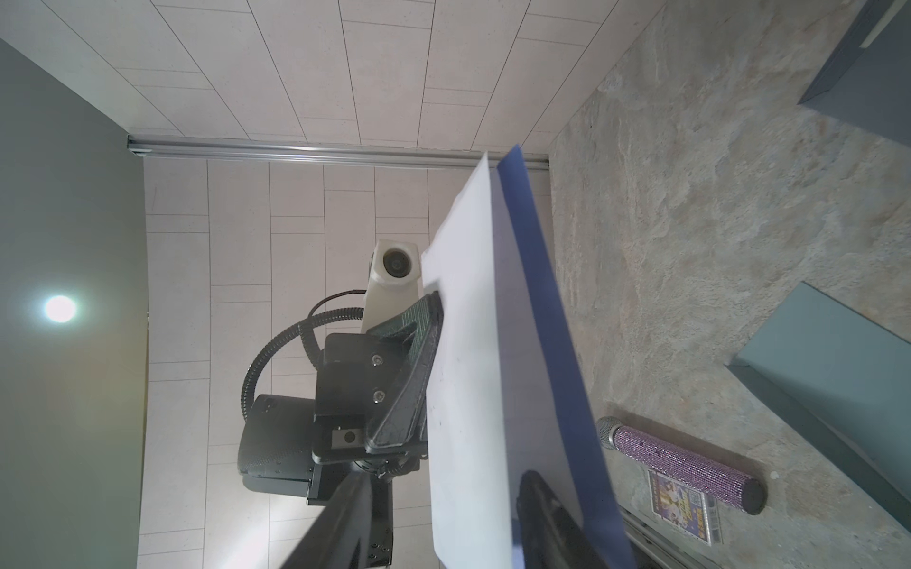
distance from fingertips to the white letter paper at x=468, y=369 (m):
0.05
